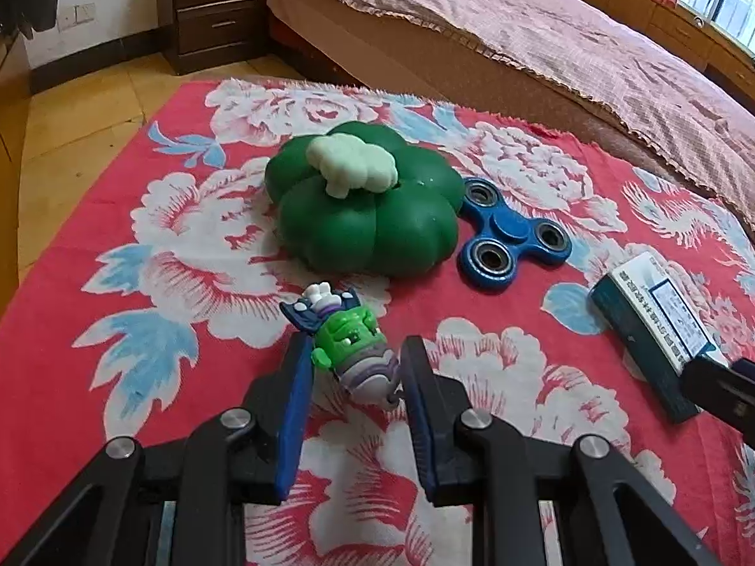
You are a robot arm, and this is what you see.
Operator: Relative to the blue fidget spinner, is steering to the right a move toward or away from it?
Robot: Toward
Operator: If the camera image is displayed rotated a half-turn, which side, left or right, would the toy be on relative to the blue fidget spinner?
Robot: Right
Operator: Measuring in pixels up from the bottom edge of the photo, is the toy at a lesser height than the blue fidget spinner?
Robot: Yes
Operator: If a level laser beam moves downward across the image from its top, which of the toy or the green plush does it cross first?
Robot: The green plush
Operator: The cloth at pixel <144, 325> would vanish from the frame earliest under a pan in which direction, right or left?
Robot: Right
